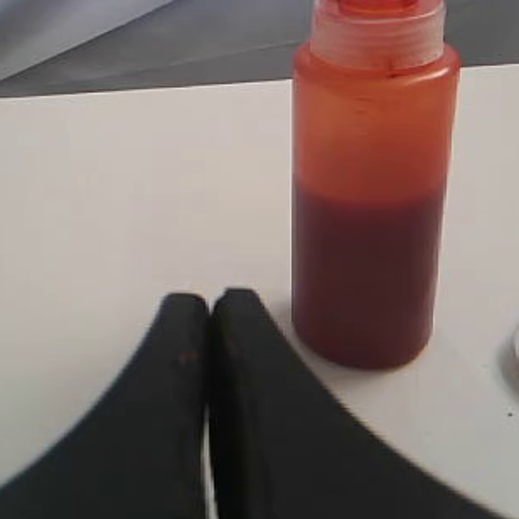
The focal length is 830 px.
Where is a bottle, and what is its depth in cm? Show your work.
Position in the image: (373, 184)
Edges: (293, 101), (454, 118)
Size in pixels = √((454 - 293)² + (118 - 101)²) = 162 px
Physical size ≈ 6.8 cm
Distance = focal length · physical size / size in pixels = 830 · 6.8 / 162 = 34.8 cm
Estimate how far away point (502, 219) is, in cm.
50.4
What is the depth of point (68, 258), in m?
0.49
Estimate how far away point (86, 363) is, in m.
0.41
